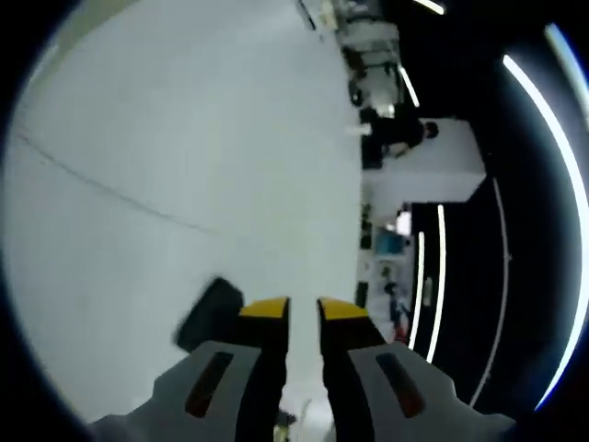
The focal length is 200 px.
The z-distance from the camera to the dark cuff @ (x=209, y=314) is 164 millimeters.
From the lens, point (x=159, y=214) is about 126 millimeters away.
The estimated distance from the dark cuff @ (x=209, y=314) to point (x=184, y=273) is 53 millimeters.
